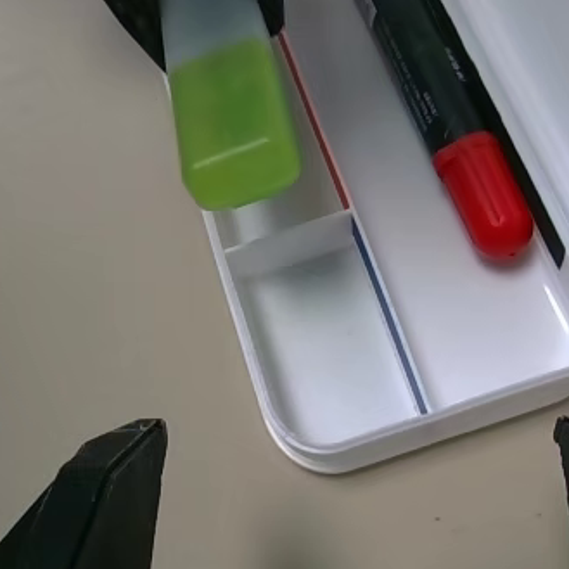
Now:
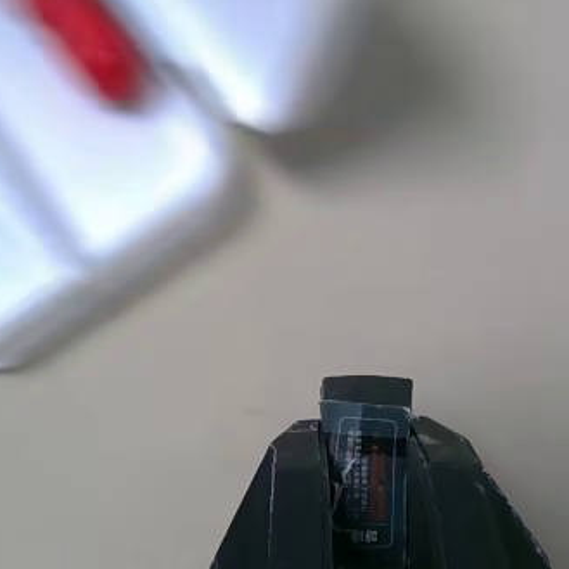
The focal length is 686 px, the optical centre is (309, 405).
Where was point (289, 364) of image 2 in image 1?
out of view
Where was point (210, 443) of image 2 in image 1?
out of view
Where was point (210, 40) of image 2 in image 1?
out of view
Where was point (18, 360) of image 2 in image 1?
[341, 471]
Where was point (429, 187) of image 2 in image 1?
out of view
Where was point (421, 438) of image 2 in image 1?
on the gripper
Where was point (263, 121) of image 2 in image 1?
out of view
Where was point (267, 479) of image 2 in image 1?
on the gripper
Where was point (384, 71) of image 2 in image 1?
out of view
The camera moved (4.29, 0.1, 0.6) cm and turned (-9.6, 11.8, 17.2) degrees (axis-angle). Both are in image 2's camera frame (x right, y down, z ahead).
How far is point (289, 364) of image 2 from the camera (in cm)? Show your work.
Match in image 1: out of view, so can't triangulate
Depth by eye: about 16.1 cm
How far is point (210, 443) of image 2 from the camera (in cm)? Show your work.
Match in image 1: out of view, so can't triangulate
Depth by eye: about 15.8 cm
